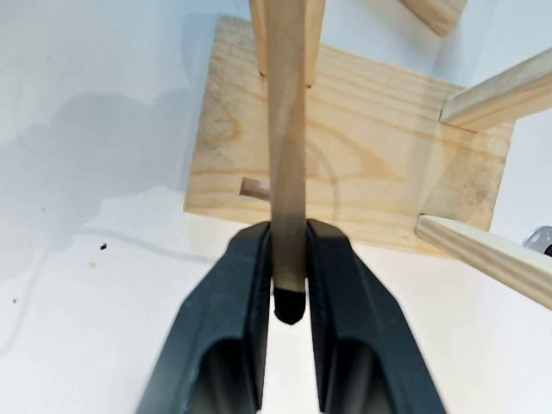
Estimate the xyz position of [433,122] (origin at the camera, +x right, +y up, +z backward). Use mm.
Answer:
(114, 73, -195)

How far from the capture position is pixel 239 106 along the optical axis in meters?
0.173

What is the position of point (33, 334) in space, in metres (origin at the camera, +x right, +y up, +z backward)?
(-0.179, -0.083, -0.188)

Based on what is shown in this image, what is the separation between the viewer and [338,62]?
180 millimetres

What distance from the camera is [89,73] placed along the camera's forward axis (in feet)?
0.588

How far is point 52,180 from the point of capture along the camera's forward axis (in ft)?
0.597

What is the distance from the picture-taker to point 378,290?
66 millimetres

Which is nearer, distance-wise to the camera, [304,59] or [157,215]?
[304,59]

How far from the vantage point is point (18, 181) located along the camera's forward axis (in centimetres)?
17.8

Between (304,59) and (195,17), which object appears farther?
(195,17)

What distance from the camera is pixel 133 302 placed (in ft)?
0.648

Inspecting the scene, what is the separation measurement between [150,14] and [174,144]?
3.53 inches

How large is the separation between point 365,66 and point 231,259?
17.7 centimetres

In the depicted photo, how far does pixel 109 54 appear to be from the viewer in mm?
180

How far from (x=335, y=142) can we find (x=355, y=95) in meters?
0.036

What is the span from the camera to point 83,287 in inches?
7.52

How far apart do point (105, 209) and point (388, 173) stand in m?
0.208

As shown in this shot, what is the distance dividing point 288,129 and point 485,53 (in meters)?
0.252

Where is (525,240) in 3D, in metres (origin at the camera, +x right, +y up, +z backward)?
(0.232, -0.020, -0.246)

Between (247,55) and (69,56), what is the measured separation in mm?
123

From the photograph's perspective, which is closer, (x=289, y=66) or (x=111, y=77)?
(x=289, y=66)
